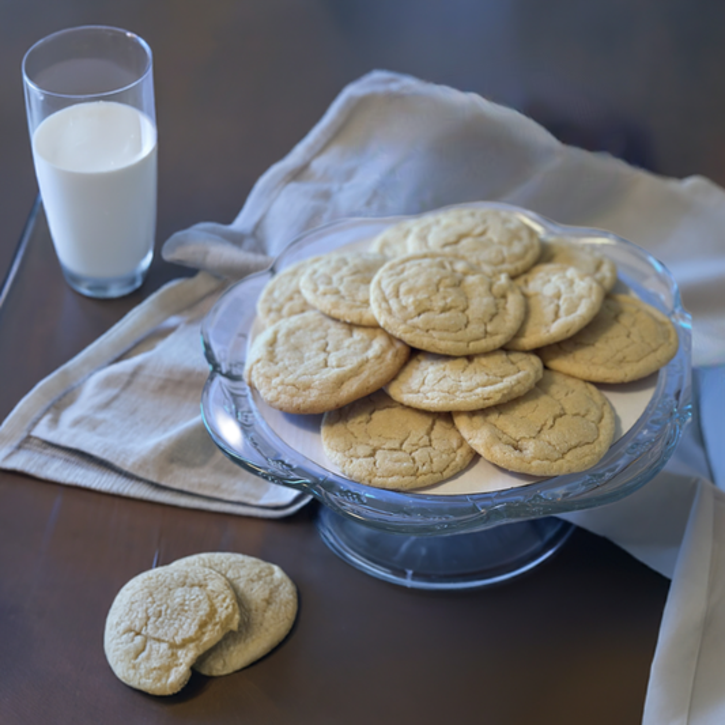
Input: What's your best estimate of how long the stack of sugar cookie at 454,350 is (inches)? Format: JSON
Output: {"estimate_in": 8.4}
Input: Looking at the glass of milk at 94,154, how wide is it (inches)? Format: JSON
Output: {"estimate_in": 2.9}
Input: So how long's the glass of milk at 94,154 (inches)? Format: JSON
Output: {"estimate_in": 6.4}
Input: The stack of sugar cookie at 454,350 — depth (inches)? Format: JSON
Output: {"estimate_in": 25.2}
